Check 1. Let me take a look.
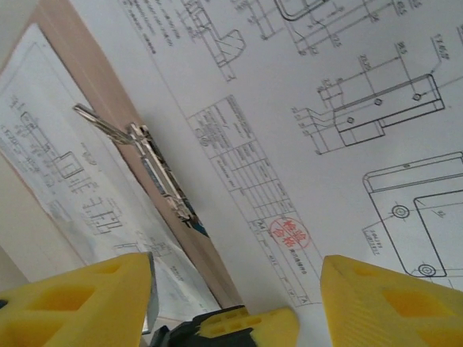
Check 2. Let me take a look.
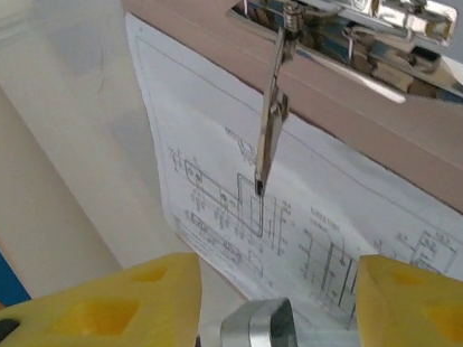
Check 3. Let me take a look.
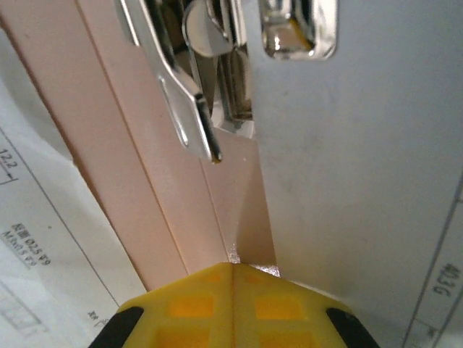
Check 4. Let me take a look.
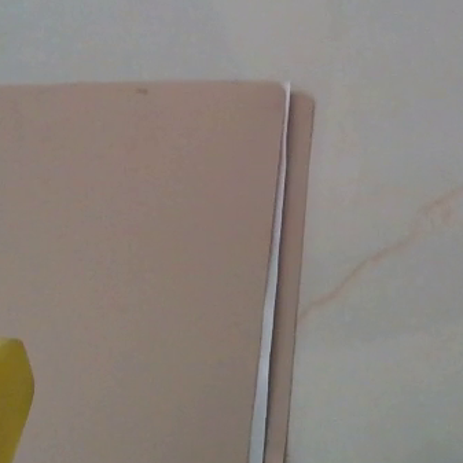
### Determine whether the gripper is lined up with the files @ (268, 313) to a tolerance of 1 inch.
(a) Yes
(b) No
b

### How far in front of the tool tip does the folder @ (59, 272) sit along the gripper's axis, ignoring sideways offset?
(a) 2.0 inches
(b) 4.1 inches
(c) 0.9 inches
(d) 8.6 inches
b

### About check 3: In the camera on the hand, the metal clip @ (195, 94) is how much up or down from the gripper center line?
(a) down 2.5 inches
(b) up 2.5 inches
b

